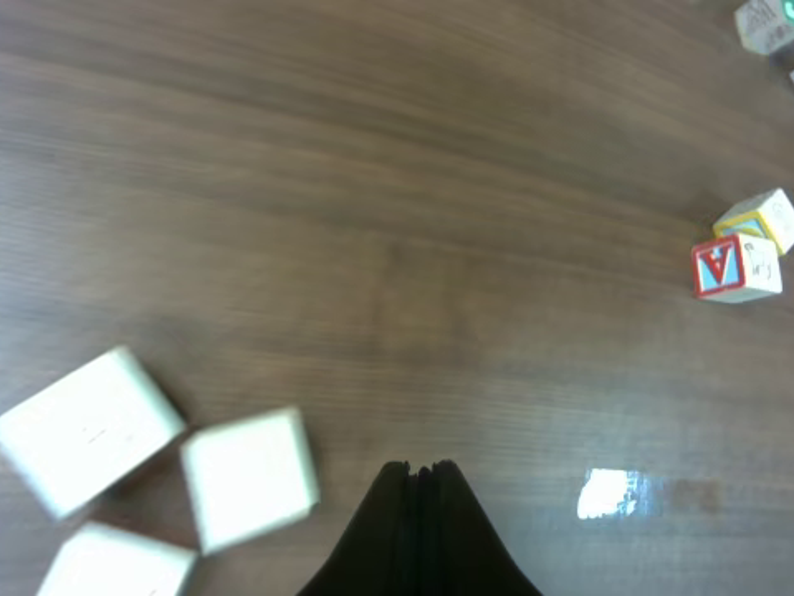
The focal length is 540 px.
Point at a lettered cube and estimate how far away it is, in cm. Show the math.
Position in the image: (735, 259)
Edges: (734, 236), (739, 302)
Span in pixels = √((739 − 734)² + (302 − 236)²) = 66 px
True span ≈ 3.6 cm
Distance from the camera = focal length × true span / span in pixels = 540 × 3.6 / 66 = 29.5 cm
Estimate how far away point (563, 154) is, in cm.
27.4
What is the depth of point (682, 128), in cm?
32.2
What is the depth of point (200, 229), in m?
0.19
